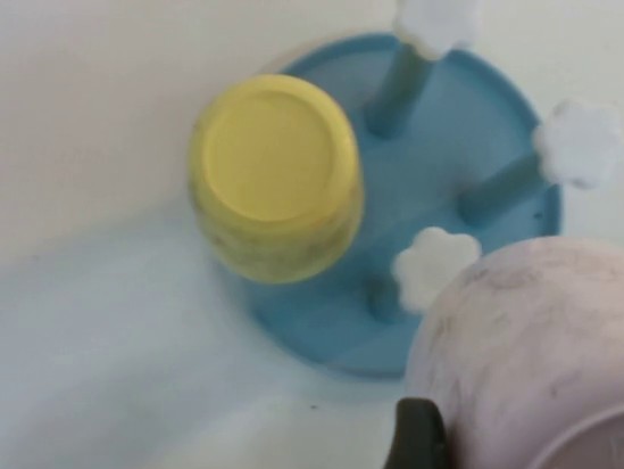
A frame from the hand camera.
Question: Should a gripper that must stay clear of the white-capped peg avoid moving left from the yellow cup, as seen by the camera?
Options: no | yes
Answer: no

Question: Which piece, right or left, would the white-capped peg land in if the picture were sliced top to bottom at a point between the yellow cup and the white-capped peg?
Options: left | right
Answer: right

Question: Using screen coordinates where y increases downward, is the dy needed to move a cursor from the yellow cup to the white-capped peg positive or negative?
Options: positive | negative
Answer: positive

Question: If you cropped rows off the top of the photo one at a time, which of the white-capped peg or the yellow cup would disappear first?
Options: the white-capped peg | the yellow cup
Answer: the yellow cup

